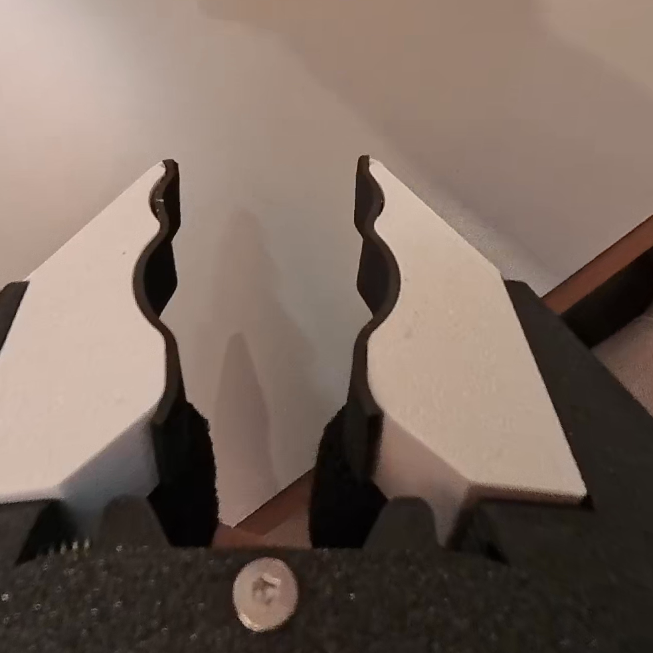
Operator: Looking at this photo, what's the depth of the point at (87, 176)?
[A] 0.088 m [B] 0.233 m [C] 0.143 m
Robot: [B]
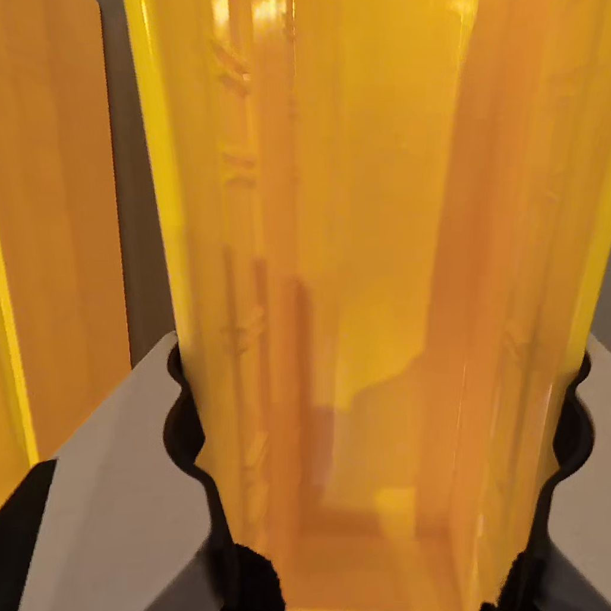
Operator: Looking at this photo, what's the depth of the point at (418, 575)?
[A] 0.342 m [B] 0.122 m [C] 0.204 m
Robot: [C]
